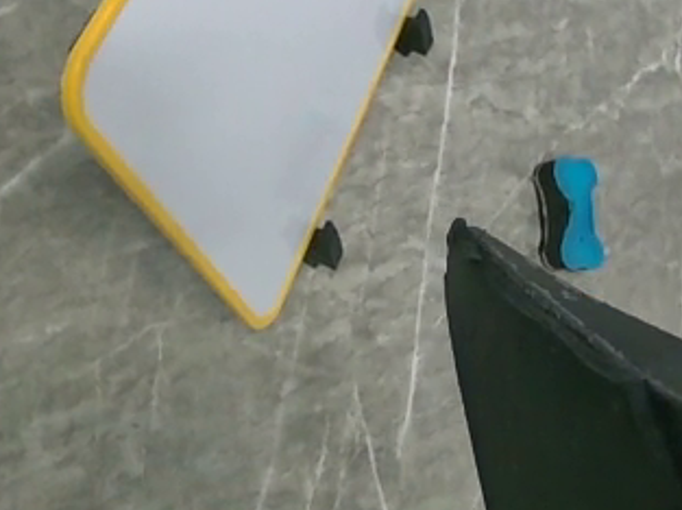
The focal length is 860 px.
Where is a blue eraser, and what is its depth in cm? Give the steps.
Position in the image: (574, 247)
Endpoints: (563, 157), (573, 270)
Apparent size = √((573 - 563)² + (270 - 157)²) = 113 px
True size ≈ 7.2 cm
Distance from the camera = focal length · true size / apparent size = 860 · 7.2 / 113 = 54.8 cm
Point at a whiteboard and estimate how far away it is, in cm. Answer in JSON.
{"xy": [225, 68], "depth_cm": 35.3}
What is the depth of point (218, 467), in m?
0.428
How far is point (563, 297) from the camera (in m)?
0.109
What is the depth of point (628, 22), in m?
0.638
